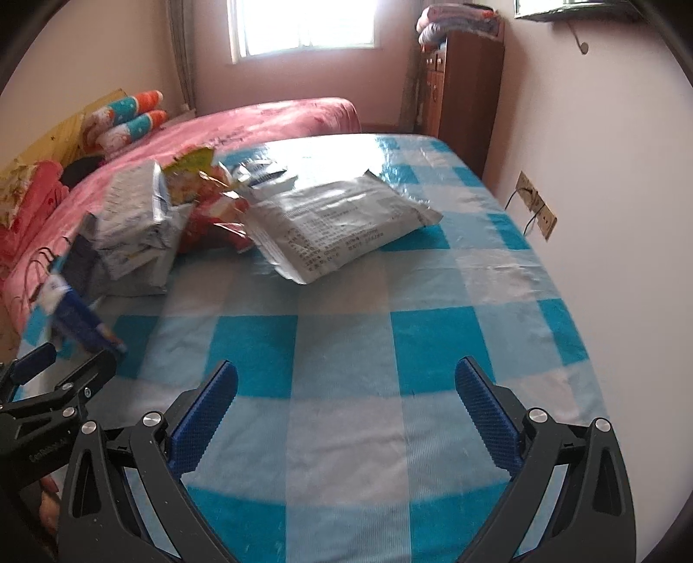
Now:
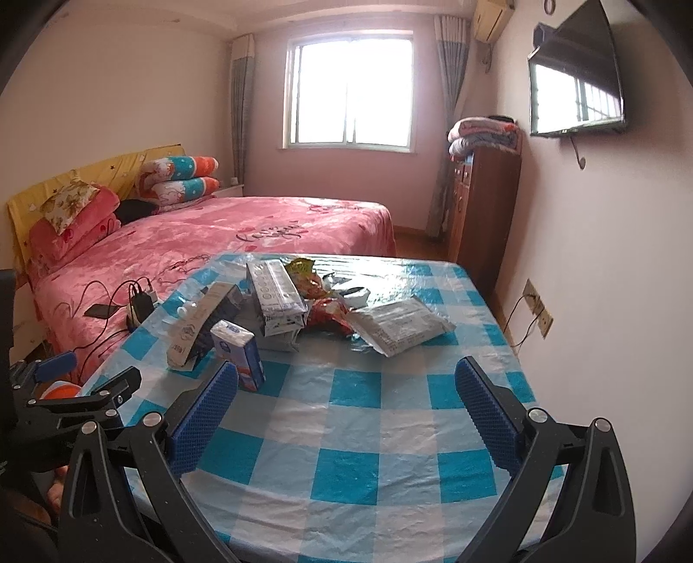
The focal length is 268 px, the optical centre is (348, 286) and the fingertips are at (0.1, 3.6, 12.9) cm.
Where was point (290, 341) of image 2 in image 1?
[153, 278]
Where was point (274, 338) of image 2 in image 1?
[130, 279]
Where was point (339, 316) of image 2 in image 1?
[232, 218]
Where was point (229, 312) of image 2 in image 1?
[87, 254]
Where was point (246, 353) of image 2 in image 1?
[64, 321]
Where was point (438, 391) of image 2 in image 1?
[413, 351]
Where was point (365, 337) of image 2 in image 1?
[268, 247]
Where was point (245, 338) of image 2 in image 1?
[56, 299]
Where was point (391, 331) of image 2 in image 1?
[315, 230]
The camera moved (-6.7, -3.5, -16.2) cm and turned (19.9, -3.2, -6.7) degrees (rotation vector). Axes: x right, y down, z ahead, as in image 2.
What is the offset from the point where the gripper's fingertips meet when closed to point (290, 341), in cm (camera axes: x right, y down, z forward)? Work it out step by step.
Same point in image 1: (153, 278)
Lens distortion: too large to triangulate
Depth ~ 32.6 cm
Right of the camera ~ -7.3 cm
Down from the camera ~ 6.9 cm
Offset = (right, down, depth) - fingertips = (-7.3, 6.9, 32.6) - (0.1, 3.6, 12.9) = (-7.4, 3.3, 19.7) cm
Between the fingers? no
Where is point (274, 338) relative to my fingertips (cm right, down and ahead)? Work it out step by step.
Same point in image 1: (130, 279)
Lens distortion: too large to triangulate
Depth ~ 32.6 cm
Right of the camera ~ -9.5 cm
Down from the camera ~ 6.6 cm
Offset = (right, down, depth) - fingertips = (-9.5, 6.6, 32.6) - (0.1, 3.6, 12.9) = (-9.6, 3.0, 19.7) cm
Between the fingers? no
